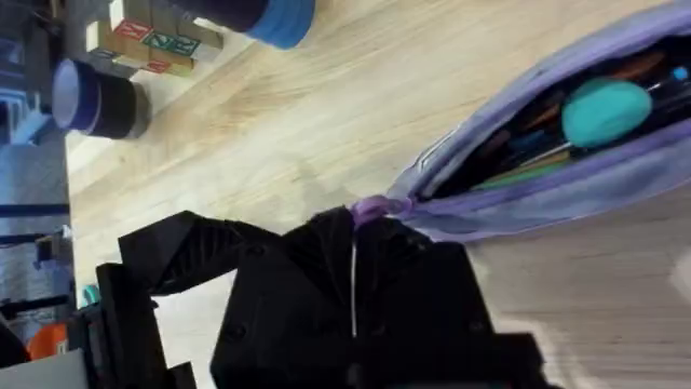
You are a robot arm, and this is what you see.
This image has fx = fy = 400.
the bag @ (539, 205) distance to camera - 22 cm.
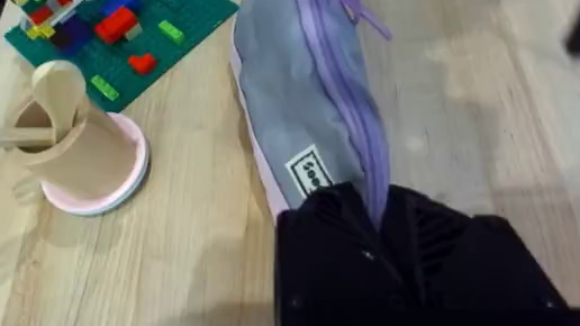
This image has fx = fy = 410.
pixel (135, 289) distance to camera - 26 cm.
